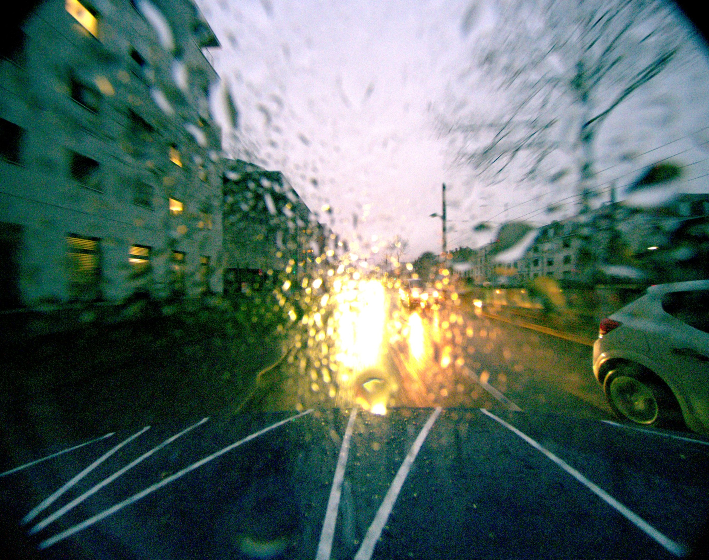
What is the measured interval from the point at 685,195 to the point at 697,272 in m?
56.8

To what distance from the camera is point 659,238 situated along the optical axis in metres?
4.94

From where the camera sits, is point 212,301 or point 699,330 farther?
point 212,301

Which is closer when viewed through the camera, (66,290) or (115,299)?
(66,290)

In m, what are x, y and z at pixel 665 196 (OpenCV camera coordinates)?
(46.82, -13.04, 37.64)

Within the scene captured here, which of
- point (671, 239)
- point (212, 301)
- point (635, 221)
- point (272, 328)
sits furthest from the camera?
point (635, 221)

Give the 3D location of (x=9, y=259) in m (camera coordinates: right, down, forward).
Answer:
(-12.74, -0.84, 9.16)

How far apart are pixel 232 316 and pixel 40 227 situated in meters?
7.75

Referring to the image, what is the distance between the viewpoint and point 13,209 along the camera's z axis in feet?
28.2

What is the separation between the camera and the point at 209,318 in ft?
29.5

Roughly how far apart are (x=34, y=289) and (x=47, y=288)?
0.38 m

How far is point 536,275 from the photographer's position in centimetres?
5592

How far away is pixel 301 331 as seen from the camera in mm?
8088

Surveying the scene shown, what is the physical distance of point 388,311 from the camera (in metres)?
12.6

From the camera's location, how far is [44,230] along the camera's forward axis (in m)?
9.45

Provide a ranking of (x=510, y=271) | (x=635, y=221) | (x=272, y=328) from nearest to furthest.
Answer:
(x=272, y=328), (x=635, y=221), (x=510, y=271)

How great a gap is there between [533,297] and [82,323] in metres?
14.5

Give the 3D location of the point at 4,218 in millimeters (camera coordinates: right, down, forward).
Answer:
(-11840, -2153, 8394)

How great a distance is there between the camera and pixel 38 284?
9251 millimetres

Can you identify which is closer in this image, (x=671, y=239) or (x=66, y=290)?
(x=671, y=239)

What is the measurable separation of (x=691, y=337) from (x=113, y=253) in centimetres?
1767

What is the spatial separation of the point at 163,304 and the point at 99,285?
748cm

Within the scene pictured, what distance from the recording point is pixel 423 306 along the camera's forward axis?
14.5 metres
